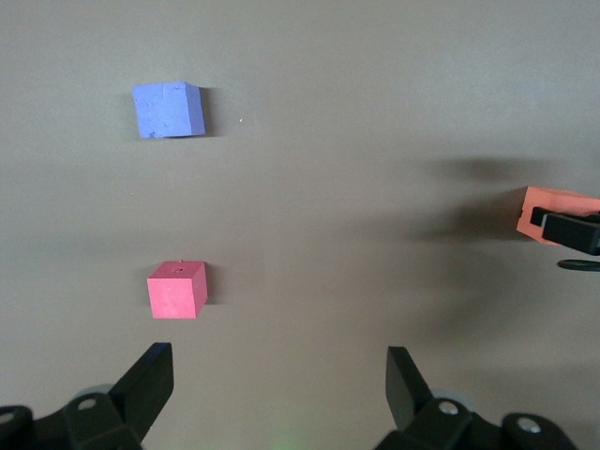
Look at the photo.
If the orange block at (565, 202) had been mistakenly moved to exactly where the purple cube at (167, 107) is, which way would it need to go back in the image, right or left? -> right
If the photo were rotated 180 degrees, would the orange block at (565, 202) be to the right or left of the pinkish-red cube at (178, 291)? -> left
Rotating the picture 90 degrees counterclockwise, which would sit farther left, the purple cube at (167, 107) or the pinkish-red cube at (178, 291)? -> the purple cube
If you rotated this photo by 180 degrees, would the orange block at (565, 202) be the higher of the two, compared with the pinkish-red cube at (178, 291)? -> no
